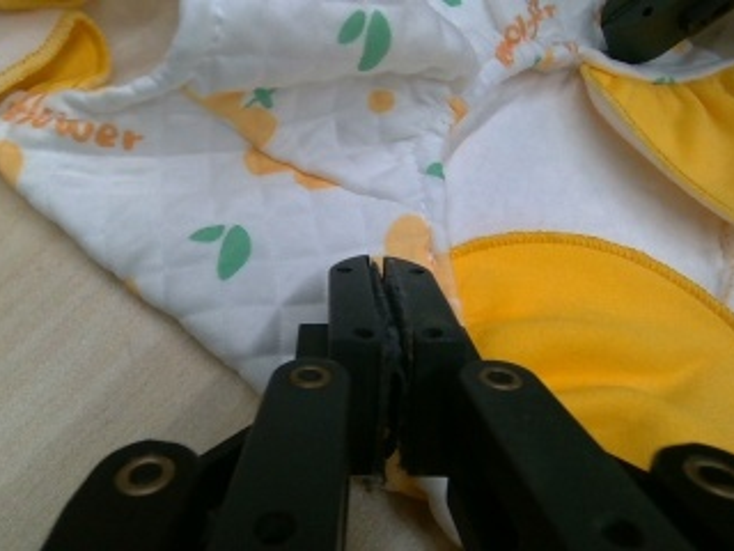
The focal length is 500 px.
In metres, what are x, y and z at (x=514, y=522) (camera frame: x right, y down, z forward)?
(0.016, 0.027, 0.055)

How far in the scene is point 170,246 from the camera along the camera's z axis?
0.092 metres

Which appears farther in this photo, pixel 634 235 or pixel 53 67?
pixel 634 235

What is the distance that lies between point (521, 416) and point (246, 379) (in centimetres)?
4.8

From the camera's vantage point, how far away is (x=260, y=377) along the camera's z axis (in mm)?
87

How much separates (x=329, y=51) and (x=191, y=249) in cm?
4.7

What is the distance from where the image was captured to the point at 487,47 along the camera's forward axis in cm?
14.2

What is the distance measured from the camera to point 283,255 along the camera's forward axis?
0.311 feet

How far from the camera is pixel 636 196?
14.1 cm

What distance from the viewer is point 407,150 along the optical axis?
114 millimetres

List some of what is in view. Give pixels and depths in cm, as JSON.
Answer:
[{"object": "rounded yellow panel", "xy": [592, 334], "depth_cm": 10.3}, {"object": "small garment", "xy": [331, 148], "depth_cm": 10.8}]

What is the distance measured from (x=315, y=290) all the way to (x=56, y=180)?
0.184ft

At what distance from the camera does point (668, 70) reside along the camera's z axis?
0.174 metres

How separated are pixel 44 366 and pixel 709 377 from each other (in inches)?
5.27

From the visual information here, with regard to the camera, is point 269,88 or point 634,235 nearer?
point 269,88

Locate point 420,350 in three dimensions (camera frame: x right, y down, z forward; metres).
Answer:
(0.008, 0.011, 0.076)

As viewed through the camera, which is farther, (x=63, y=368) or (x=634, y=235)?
(x=634, y=235)

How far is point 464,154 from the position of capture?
0.128 metres
